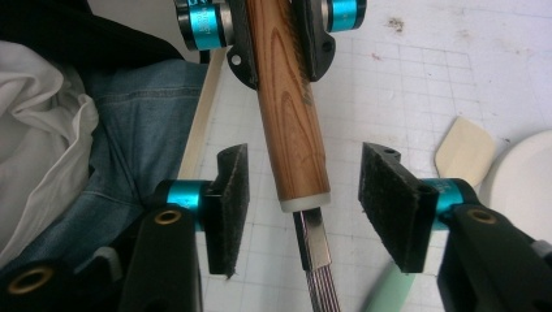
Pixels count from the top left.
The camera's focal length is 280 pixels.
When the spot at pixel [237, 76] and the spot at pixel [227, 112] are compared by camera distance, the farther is the spot at pixel [227, 112].
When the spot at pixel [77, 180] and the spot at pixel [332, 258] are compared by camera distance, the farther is the spot at pixel [77, 180].
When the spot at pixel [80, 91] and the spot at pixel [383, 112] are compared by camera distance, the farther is the spot at pixel [80, 91].
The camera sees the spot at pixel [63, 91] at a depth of 28.1 centimeters.
